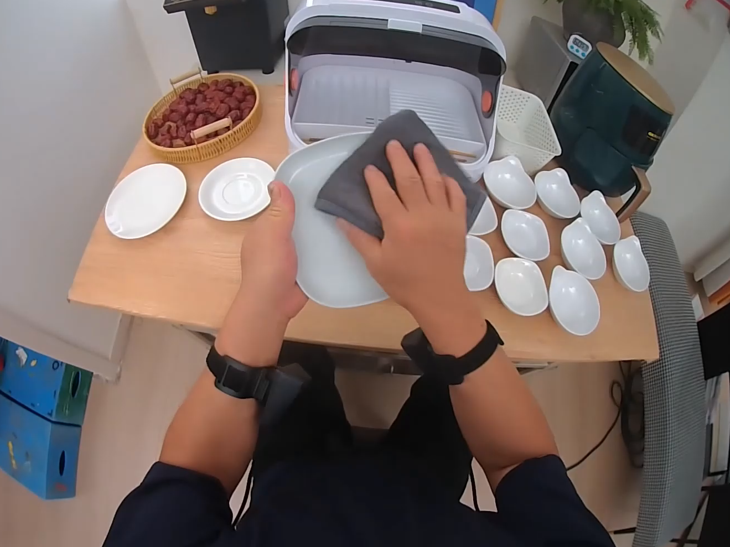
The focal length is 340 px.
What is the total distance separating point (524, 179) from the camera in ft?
1.913

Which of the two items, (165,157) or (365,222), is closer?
(365,222)

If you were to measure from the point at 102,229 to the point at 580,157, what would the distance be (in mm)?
986

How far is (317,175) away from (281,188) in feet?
0.158

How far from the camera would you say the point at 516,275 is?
50.6cm

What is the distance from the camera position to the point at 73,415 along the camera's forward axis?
868mm

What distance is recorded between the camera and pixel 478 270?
20.59 inches

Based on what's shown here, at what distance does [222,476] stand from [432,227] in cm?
32.9

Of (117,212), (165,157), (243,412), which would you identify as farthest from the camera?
(165,157)

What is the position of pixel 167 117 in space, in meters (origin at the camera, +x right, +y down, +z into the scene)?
(-0.429, -0.360, 0.611)

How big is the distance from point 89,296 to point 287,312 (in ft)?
1.392

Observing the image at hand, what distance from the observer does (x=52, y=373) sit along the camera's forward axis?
0.820 metres

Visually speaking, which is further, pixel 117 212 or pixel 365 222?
pixel 117 212

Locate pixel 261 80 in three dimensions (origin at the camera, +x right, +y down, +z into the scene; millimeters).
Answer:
(-289, -586, 866)

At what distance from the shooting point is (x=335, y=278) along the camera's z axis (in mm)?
346

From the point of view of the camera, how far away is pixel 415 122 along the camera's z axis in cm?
33.3

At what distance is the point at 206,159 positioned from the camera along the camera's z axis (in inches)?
23.38

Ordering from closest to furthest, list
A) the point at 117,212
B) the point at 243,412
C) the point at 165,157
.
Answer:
1. the point at 243,412
2. the point at 117,212
3. the point at 165,157

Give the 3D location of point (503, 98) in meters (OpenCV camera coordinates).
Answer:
(0.329, -0.392, 0.654)

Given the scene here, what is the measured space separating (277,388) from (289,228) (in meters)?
0.152

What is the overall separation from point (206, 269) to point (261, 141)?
35.1cm

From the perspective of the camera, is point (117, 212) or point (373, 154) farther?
point (117, 212)

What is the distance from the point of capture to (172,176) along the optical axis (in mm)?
542
